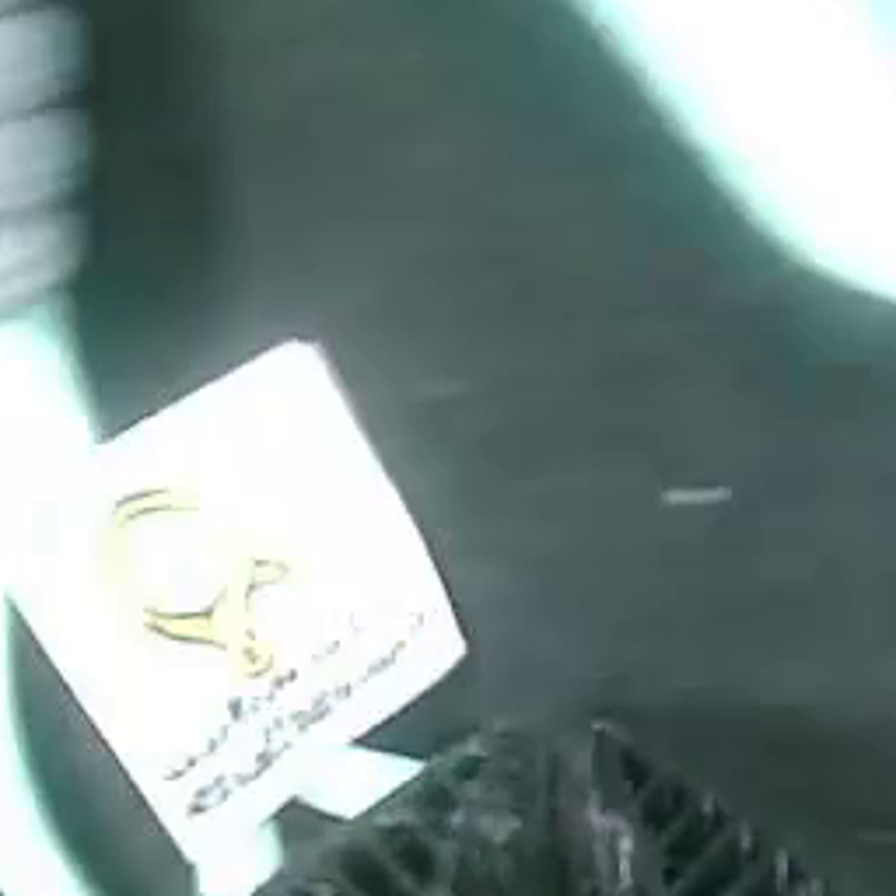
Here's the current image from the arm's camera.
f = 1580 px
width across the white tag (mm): 31
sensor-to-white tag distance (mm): 130
